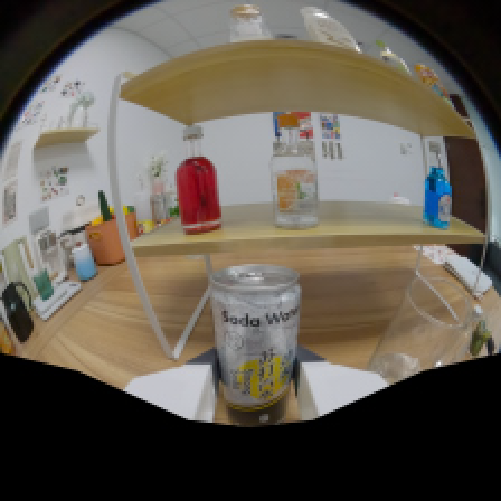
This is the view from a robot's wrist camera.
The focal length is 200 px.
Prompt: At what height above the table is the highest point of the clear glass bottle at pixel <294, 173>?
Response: 251 mm

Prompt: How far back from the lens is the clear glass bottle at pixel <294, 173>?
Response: 135 mm

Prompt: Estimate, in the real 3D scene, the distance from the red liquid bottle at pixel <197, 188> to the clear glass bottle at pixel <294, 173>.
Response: 78 mm

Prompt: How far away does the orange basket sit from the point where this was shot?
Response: 503 mm

